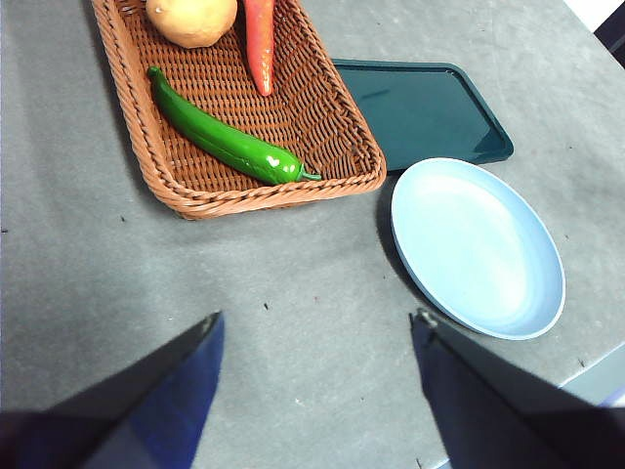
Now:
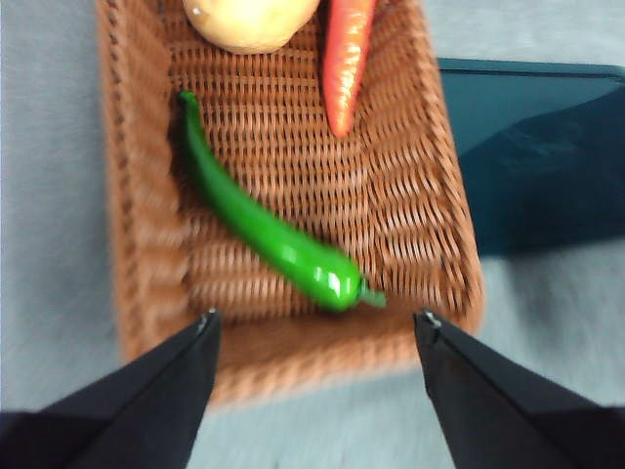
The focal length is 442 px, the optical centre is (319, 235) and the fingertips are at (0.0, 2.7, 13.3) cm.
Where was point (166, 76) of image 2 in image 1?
[138, 61]
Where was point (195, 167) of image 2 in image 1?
[170, 107]
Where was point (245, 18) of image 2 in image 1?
[191, 13]
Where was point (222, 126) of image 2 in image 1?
[182, 91]
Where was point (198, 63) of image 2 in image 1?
[159, 57]
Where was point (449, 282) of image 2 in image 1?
[360, 158]
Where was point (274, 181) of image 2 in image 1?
[226, 122]
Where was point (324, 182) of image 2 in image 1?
[261, 123]
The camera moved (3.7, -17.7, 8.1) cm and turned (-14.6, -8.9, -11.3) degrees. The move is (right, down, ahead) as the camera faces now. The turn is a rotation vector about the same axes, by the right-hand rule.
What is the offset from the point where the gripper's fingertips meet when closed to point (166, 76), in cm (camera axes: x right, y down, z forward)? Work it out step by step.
Match in image 1: (138, 61)
Lens distortion: small
Corrected for the turn = (138, 61) rotated by (14.6, 8.9, 11.3) degrees = (245, -105)
Disparity in y = -105 - 76 = -181 px
Pixels from centre = -105 - 235 = -340 px
Depth = (focal length · move down - pixels from centre · move ahead) / disparity = (442 · (-17.7) - (-340) · 8.1) / (-181) = (-7823.4 - (-2754)) / (-181) = -5069.4 / (-181) = 28.0 cm
Right of the camera = (x - centre x) · depth / focal length = (166 - 319) · 28.0 / 442 = -9.7 cm
Down from the camera = (y - centre y) · depth / focal length = (76 - 235) · 28.0 / 442 = -10.1 cm
Offset = (right, down, depth) - fingertips = (-9.7, -10.1, 28.0) - (0.0, 2.7, 13.3) = (-9.7, -12.8, 14.7) cm
Between the fingers? no
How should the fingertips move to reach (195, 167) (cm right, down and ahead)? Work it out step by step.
Match in image 1: (170, 107)
Lens distortion: small
Corrected for the turn = (170, 107) rotated by (14.6, 8.9, 11.3) degrees = (271, -43)
Disparity in y = -43 - 167 = -210 px
Pixels from centre = -43 - 235 = -278 px
Depth = (focal length · move down - pixels from centre · move ahead) / disparity = (442 · (-17.7) - (-278) · 8.1) / (-210) = (-7823.4 - (-2251.8)) / (-210) = -5571.6 / (-210) = 26.5 cm
Right of the camera = (x - centre x) · depth / focal length = (195 - 319) · 26.5 / 442 = -7.4 cm
Down from the camera = (y - centre y) · depth / focal length = (167 - 235) · 26.5 / 442 = -4.1 cm
Offset = (right, down, depth) - fingertips = (-7.4, -4.1, 26.5) - (0.0, 2.7, 13.3) = (-7.4, -6.8, 13.2) cm
Between the fingers? no
